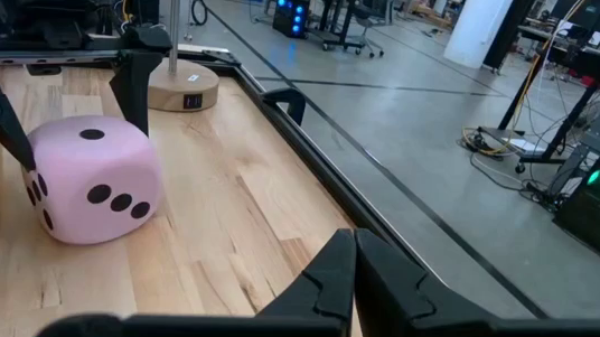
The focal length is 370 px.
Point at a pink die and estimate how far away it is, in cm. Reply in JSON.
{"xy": [92, 184], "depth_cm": 26.2}
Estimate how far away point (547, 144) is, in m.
3.309
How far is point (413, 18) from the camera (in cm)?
591.6
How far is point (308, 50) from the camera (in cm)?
453.7
